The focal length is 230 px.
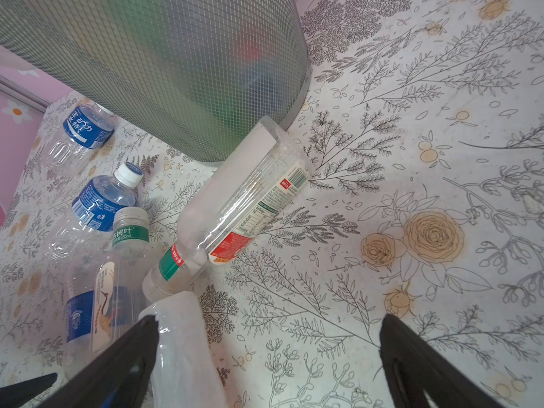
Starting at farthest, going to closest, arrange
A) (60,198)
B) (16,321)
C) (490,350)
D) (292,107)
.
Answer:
(60,198), (16,321), (292,107), (490,350)

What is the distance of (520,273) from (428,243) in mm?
53

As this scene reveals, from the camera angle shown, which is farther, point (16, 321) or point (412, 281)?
point (16, 321)

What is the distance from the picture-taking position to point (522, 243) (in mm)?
161

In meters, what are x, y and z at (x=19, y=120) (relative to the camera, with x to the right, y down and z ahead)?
(-0.737, -0.228, 0.651)

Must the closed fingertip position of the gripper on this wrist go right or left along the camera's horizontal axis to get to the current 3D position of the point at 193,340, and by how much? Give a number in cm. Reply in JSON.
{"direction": "left", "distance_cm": 6.3}

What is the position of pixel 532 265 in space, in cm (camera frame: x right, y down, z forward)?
(17.4, 3.8, 15.6)

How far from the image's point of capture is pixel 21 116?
65.9 cm

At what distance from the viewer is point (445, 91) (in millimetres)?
210

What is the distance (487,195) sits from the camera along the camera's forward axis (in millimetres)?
176

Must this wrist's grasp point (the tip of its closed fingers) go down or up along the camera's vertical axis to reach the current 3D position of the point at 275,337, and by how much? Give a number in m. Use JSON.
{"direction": "down", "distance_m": 0.065}

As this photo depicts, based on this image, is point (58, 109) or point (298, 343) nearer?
point (298, 343)

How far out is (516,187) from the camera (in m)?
0.170

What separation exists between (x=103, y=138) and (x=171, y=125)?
340mm

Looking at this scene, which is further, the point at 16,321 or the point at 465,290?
the point at 16,321

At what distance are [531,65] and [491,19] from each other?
0.195ft

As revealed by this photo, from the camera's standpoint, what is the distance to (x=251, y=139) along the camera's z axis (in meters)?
0.208

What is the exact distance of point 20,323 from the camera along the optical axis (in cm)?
39.6

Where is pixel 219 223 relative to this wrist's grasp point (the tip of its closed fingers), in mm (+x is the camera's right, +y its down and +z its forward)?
(-44, -33, 105)

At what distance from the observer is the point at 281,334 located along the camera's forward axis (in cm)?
21.0

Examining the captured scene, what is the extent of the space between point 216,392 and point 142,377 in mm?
128

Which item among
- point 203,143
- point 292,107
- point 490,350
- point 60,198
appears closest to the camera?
point 490,350

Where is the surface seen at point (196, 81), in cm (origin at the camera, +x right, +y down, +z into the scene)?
(-5.8, -8.9, 17.3)

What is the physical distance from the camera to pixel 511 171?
0.571ft

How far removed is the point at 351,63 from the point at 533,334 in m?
0.266

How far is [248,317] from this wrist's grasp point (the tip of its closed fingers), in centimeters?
14.5

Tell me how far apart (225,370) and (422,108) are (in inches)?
11.75
